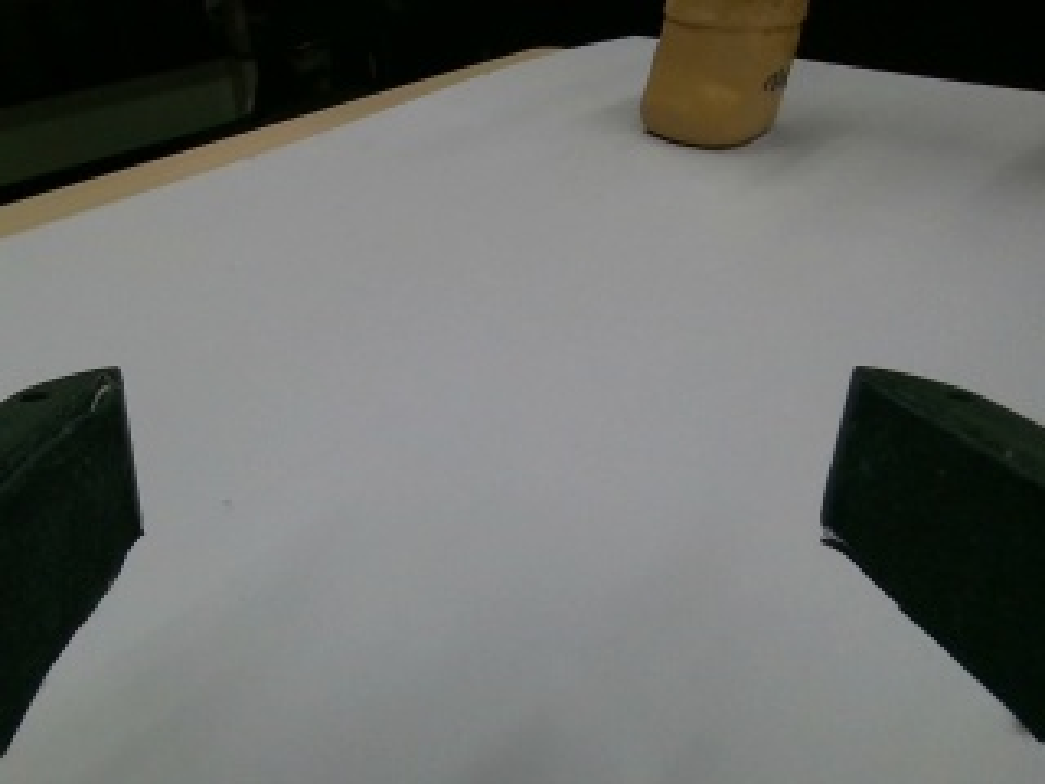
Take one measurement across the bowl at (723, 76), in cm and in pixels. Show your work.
Actual span ~ 6.8 cm
Opposite edges: (657, 51), (783, 82)
Span in the image = sqrt((783 - 657)**2 + (82 - 51)**2) = 130 px
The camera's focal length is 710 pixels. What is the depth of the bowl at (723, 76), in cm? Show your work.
Depth = focal length * actual span / span in the image = 710 * 6.8 / 130 = 37.1 cm
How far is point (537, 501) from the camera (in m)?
0.190
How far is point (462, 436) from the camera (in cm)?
21.1
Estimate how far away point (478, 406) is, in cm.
22.2
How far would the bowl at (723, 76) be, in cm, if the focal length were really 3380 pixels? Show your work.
Depth = focal length * actual span / span in the image = 3380 * 6.8 / 130 = 176.8 cm
